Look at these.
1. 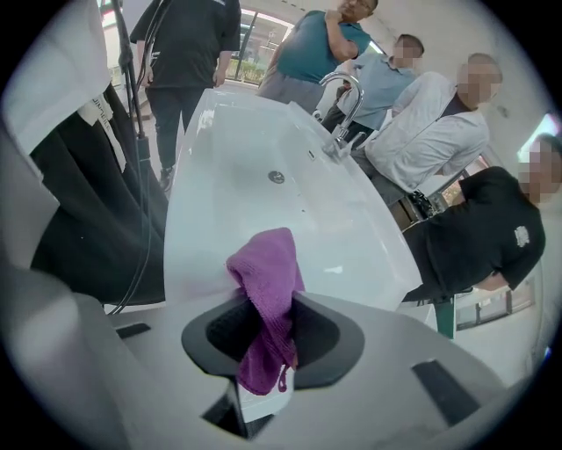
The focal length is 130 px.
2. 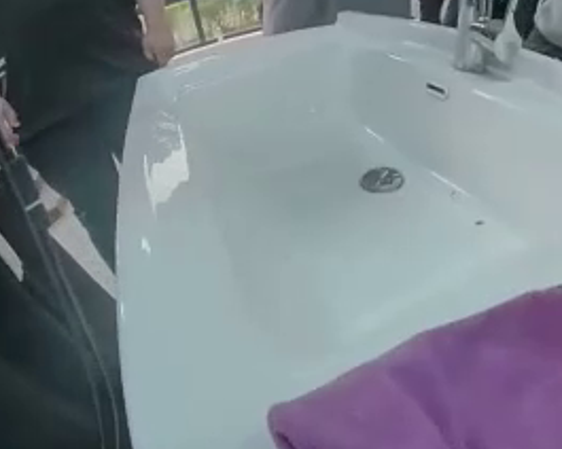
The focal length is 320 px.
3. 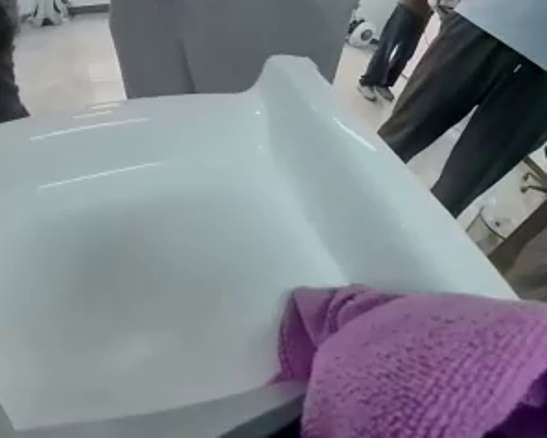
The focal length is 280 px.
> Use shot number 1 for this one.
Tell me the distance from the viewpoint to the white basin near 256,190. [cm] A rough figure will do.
43 cm
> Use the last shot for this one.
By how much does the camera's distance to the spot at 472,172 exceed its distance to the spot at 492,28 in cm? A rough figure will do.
18 cm
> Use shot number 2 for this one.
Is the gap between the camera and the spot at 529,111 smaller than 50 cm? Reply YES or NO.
YES
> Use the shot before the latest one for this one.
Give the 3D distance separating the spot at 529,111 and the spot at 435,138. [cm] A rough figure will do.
15 cm
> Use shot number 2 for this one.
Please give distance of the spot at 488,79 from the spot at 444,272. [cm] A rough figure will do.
28 cm
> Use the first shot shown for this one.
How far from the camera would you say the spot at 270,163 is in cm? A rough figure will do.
51 cm
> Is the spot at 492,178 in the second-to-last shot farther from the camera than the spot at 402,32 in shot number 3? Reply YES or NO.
NO
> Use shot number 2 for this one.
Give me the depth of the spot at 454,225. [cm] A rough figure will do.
36 cm
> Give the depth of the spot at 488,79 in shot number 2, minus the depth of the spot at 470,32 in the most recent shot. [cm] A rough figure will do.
-9 cm
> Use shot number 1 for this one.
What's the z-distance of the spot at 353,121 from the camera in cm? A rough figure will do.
87 cm
